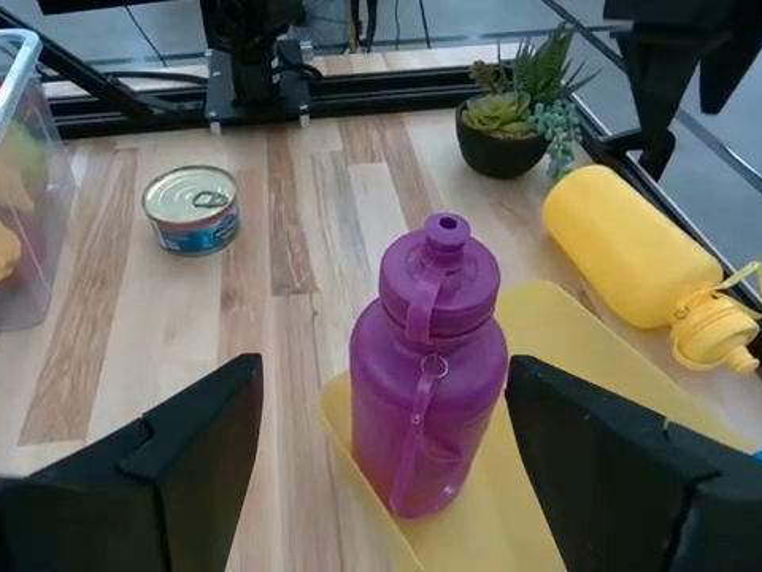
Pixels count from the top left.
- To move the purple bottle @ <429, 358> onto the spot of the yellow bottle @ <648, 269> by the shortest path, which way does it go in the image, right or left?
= right
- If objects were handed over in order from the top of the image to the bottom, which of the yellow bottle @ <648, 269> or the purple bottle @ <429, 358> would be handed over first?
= the yellow bottle
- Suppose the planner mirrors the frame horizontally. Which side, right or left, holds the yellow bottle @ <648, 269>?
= left
